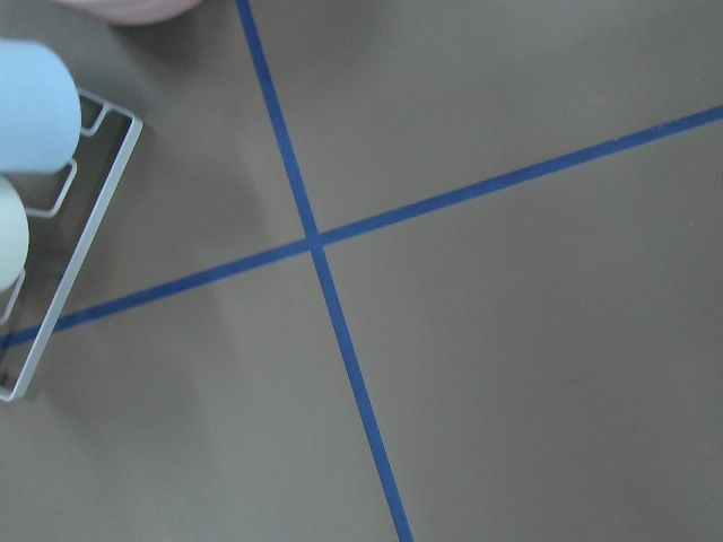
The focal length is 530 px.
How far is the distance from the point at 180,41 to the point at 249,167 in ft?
0.370

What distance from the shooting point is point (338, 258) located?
0.396m

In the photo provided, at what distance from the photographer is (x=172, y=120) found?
404mm

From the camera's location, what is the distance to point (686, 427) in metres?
0.383

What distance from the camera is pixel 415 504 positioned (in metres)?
0.388

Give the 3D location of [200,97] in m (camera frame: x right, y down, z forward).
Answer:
(-0.124, -0.136, 0.403)

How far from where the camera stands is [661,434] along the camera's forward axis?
0.383 metres

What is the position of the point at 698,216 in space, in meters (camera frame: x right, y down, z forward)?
(0.249, -0.043, 0.387)

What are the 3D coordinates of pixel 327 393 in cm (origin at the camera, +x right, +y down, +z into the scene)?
(-2.6, 8.9, 39.3)

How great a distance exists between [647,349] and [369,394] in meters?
0.207

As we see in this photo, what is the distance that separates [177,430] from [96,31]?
315 mm

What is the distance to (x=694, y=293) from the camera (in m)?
0.386

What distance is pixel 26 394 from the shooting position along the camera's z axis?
0.401 m

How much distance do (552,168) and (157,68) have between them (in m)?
0.311

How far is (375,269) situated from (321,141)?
0.346ft

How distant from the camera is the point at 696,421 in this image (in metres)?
0.383

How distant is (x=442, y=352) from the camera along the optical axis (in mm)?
391

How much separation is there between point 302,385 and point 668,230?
0.295 m
